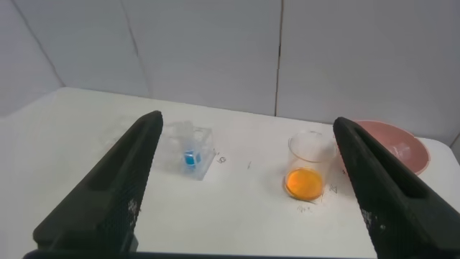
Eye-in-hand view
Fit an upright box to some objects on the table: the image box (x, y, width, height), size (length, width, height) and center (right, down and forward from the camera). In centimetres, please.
clear cup: [285, 131, 52, 69], [8.5, 8.5, 10.3], [14.7, 6.6, 42.7] cm

